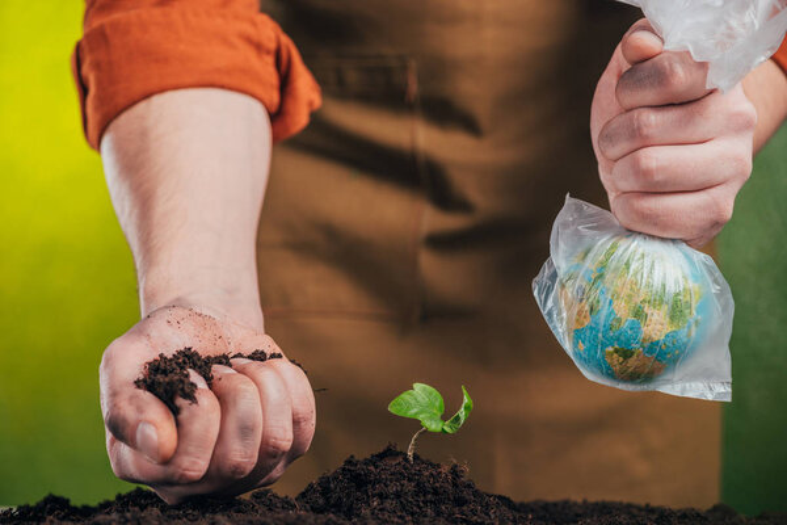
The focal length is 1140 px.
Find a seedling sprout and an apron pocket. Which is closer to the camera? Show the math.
Seedling sprout: pixel (429, 411), depth ≈ 49.1 cm
Apron pocket: pixel (346, 197), depth ≈ 71.9 cm
Comparison: 49.1 < 71.9
Answer: seedling sprout
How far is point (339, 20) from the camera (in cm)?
70.4
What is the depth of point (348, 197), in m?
0.719
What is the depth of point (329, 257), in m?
0.730
